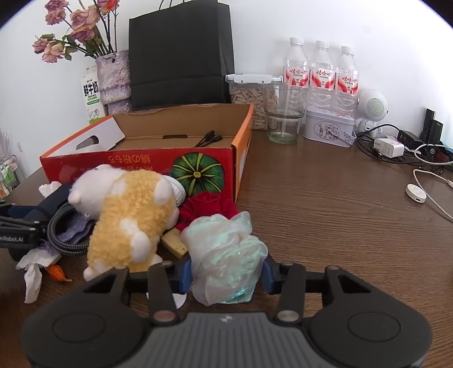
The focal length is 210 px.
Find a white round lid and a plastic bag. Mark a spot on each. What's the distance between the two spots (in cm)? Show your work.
White round lid: at (294, 41), depth ≈ 35.0 cm
Plastic bag: at (227, 256), depth ≈ 11.2 cm
Difference across the image ≈ 42.4 cm
Depth difference = 35.0 - 11.2 = 23.8 cm
Distance = sqrt(difference across the image^2 + depth difference^2) = sqrt(42.4^2 + 23.8^2) = 48.6 cm
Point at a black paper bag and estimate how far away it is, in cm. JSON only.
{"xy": [181, 56], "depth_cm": 37.8}
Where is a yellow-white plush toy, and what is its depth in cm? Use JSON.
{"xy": [134, 206], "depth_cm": 15.0}
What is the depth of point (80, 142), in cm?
32.6
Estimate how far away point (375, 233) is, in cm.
18.7
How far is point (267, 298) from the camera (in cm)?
14.3
